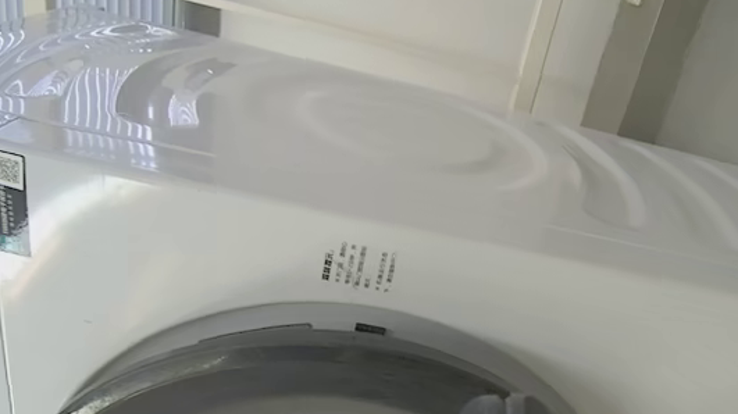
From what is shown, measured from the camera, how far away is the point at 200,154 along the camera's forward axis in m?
0.439

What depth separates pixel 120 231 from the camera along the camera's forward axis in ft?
1.382

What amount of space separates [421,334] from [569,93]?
88.3 cm

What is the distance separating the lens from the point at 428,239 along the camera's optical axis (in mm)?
411

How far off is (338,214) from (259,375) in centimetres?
10.3

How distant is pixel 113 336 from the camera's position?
1.472ft

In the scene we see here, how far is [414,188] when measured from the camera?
459 millimetres

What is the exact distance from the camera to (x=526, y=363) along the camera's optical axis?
1.424ft

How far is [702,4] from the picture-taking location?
3.260ft

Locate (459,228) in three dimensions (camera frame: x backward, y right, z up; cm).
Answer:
(-41.5, 5.5, -1.3)

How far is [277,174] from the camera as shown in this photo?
434mm

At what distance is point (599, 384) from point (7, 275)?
0.382 meters

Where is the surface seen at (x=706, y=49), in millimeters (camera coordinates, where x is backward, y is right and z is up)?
(-993, 504, 241)

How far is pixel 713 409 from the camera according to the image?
454mm

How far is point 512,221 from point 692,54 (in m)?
0.749

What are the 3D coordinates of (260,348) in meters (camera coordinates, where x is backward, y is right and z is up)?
(-0.388, -0.060, -0.079)

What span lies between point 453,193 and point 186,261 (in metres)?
0.174

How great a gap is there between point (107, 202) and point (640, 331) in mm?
337
